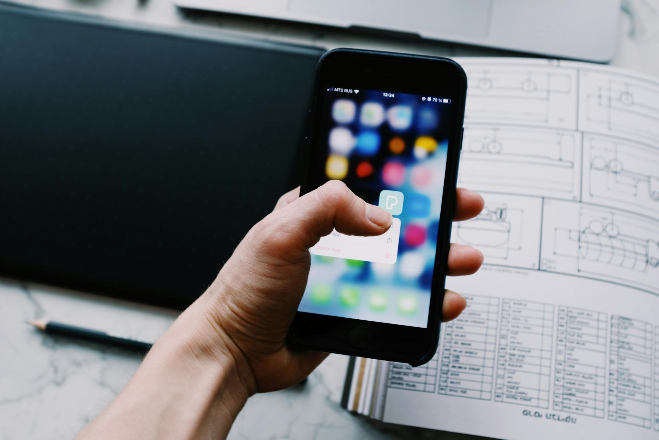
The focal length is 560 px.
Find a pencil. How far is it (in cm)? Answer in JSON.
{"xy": [89, 335], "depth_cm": 31.5}
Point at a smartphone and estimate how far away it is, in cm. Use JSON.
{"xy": [395, 175], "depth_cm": 26.5}
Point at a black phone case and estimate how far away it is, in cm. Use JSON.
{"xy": [444, 209], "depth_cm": 26.2}
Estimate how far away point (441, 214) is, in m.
0.263
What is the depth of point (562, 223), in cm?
29.9
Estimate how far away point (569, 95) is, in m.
0.314
